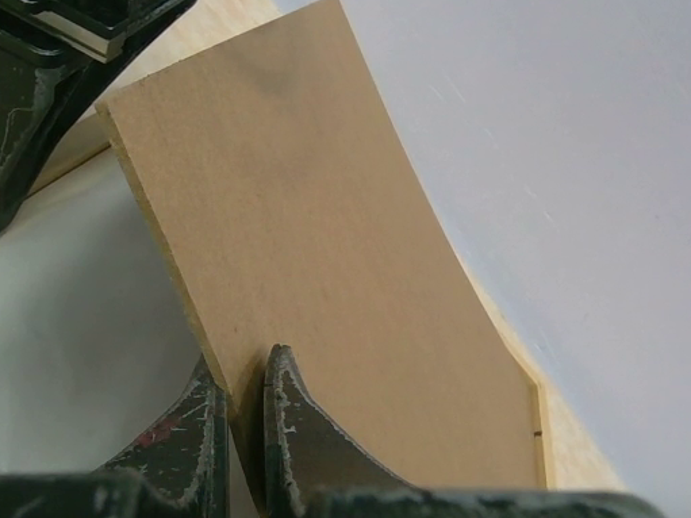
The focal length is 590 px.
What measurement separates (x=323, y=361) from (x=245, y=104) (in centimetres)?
8.4

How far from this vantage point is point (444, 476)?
281 mm

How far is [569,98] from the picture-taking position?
22.56 inches

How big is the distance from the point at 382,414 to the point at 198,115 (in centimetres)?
13.2

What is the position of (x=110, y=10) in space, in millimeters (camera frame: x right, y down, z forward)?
(-62, -66, 149)

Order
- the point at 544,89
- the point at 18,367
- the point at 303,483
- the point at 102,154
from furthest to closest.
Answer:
1. the point at 544,89
2. the point at 102,154
3. the point at 18,367
4. the point at 303,483

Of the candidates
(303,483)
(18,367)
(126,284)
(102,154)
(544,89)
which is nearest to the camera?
(303,483)

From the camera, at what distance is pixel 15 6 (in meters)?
0.142

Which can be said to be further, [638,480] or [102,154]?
[638,480]

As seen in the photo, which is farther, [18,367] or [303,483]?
[18,367]

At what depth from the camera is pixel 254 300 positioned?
0.488ft

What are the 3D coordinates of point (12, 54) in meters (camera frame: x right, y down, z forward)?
(-0.091, -0.056, 0.151)

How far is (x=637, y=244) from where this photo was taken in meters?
0.600

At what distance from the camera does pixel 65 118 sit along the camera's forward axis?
200 millimetres

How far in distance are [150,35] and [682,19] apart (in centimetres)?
49.2

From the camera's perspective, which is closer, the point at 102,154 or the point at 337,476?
the point at 337,476

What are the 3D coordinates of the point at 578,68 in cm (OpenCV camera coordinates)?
(20.7, -17.2, 56.4)

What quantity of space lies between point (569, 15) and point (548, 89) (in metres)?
0.064

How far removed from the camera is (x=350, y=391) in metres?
0.199

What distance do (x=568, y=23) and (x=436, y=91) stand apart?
12.6 centimetres

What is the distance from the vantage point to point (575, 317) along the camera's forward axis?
641mm

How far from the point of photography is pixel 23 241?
21.3cm

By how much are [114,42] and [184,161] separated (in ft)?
0.148
